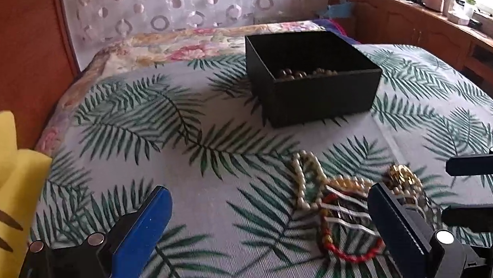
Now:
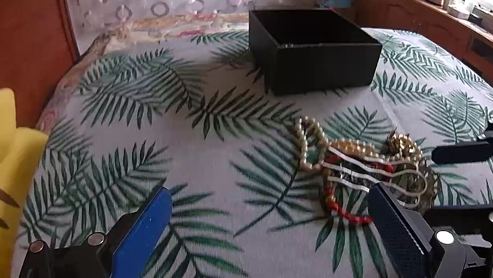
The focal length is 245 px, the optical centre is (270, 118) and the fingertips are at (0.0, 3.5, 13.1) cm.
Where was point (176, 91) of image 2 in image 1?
[172, 123]
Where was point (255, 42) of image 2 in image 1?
[251, 70]
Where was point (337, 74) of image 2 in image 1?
[336, 103]
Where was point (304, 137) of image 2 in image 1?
[302, 173]
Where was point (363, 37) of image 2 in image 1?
[362, 62]
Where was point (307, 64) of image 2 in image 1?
[305, 94]
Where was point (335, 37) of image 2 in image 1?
[334, 61]
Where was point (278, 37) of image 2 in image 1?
[274, 68]
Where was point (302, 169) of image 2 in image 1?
[300, 208]
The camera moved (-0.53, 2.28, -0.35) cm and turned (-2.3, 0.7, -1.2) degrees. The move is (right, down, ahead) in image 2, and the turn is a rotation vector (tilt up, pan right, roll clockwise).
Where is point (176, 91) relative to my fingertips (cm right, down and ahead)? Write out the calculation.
Match in image 1: (172, 123)
Lens distortion: too large to triangulate
Depth ≈ 25.4 cm
Right of the camera ≈ -10.4 cm
Down from the camera ≈ -2.9 cm
From the fingertips = (right, down, depth) - fingertips = (-10.4, -2.9, 25.4) - (0.0, 3.5, 13.1) = (-10.4, -6.4, 12.3) cm
Between the fingers? no
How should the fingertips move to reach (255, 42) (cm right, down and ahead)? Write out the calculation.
Match in image 1: (251, 70)
Lens distortion: too large to triangulate
Depth ≈ 29.6 cm
Right of the camera ≈ -1.9 cm
Down from the camera ≈ -9.4 cm
From the fingertips = (right, down, depth) - fingertips = (-1.9, -9.4, 29.6) - (0.0, 3.5, 13.1) = (-1.9, -12.9, 16.5) cm
Between the fingers? no
